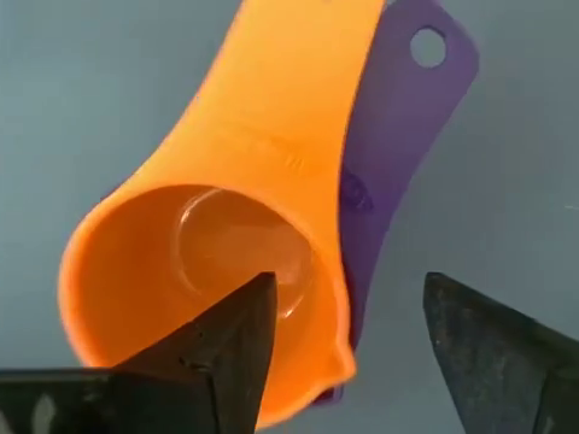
- lateral delta fingertips to the purple cup near <391, 133>
Give it in m. Tell me briefly.
- Just about 0.022 m right.
- lateral delta fingertips to the orange measuring cup near <210, 261>
Give it in m. Tell me briefly.
- Just about 0.052 m left.
- Compute the distance along the gripper's forward axis from the finger tips to the orange measuring cup near <210, 261>. Give it in m. Tell me briefly.
- Estimated 0.044 m.
- How far up or down in the gripper frame must the TCP shift to be aligned with the purple cup near <391, 133>? Give it in m. Tell me briefly.
- Roughly 0.033 m up.
- How far must the jaws travel forward to reach the level of the purple cup near <391, 133>? Give it in m. Tell me briefly.
- Something like 0.074 m.
